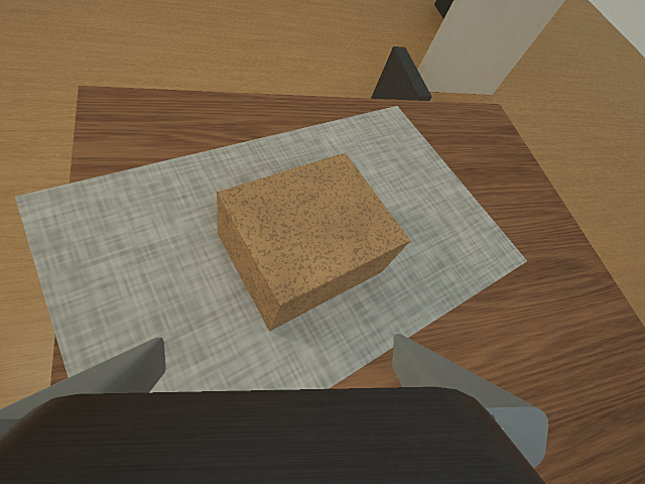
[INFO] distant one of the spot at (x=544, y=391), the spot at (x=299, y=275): the spot at (x=544, y=391)
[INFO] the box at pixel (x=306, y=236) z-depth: 38 centimetres
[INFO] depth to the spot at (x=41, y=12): 190 centimetres
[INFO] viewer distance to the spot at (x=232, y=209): 38 centimetres
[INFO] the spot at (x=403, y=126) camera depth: 66 centimetres
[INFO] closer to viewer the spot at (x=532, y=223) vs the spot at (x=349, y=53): the spot at (x=532, y=223)
